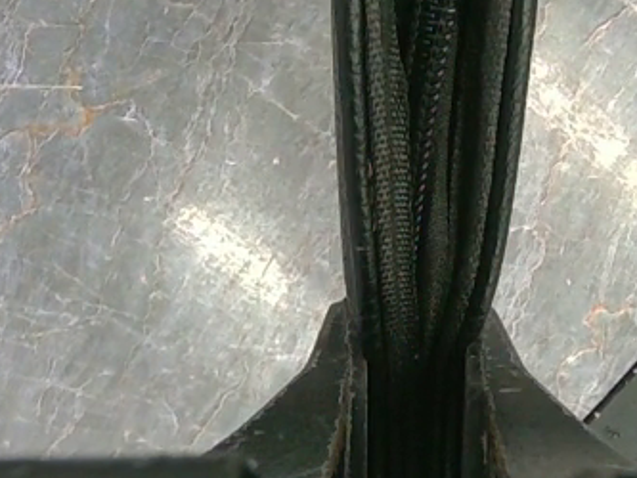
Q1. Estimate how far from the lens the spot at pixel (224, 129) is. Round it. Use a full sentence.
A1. The distance between the lens and the spot at pixel (224, 129) is 36 cm.

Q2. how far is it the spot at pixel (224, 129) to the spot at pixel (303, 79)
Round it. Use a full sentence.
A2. The spot at pixel (224, 129) and the spot at pixel (303, 79) are 4 cm apart.

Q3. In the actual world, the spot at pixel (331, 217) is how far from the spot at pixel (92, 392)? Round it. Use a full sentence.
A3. The straight-line distance between the spot at pixel (331, 217) and the spot at pixel (92, 392) is 15 cm.

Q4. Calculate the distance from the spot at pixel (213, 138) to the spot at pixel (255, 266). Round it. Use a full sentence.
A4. The distance of the spot at pixel (213, 138) from the spot at pixel (255, 266) is about 7 cm.

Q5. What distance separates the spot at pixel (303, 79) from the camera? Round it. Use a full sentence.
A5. Relative to the camera, the spot at pixel (303, 79) sits at a depth of 36 cm.

